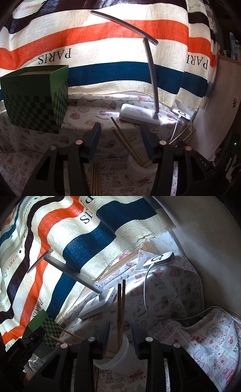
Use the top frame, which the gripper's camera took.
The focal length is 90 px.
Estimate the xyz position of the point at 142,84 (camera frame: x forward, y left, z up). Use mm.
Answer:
(301, -75, 53)

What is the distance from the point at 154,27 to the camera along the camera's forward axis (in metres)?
0.19

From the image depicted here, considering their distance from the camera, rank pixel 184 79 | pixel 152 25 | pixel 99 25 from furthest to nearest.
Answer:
1. pixel 184 79
2. pixel 99 25
3. pixel 152 25

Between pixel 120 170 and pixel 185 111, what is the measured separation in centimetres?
41.2

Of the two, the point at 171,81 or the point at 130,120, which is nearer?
the point at 171,81

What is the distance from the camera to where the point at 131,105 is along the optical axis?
1.029ft

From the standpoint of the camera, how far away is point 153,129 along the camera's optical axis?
0.27 meters

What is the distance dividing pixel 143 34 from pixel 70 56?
222 mm

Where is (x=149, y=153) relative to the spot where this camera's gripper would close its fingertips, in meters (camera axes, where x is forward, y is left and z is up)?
(-0.055, -0.028, -0.016)

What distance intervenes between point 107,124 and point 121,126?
1.49 inches

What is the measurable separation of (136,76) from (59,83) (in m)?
0.23

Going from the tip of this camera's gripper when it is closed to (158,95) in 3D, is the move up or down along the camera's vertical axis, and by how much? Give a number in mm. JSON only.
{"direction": "up", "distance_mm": 51}

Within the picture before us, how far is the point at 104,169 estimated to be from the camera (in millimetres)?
235

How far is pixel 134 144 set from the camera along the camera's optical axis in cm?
28.3

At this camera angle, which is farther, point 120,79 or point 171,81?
point 120,79

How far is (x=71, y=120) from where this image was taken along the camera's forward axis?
0.22 m

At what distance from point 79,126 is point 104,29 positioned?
0.937 feet

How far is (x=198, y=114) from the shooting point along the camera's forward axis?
31.8cm

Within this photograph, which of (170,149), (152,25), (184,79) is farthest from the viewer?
(184,79)

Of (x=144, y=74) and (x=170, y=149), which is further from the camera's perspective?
(x=144, y=74)

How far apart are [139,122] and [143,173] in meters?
0.14

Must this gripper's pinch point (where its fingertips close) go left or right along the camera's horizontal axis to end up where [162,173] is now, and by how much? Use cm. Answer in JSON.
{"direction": "right", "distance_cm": 2.9}

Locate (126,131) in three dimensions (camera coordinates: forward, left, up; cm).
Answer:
(24.2, -1.8, -8.3)

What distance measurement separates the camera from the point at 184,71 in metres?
0.26

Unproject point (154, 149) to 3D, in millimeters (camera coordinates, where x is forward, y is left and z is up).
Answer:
(70, -30, -43)

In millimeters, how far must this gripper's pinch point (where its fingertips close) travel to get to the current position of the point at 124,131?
121

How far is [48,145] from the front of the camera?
191 mm
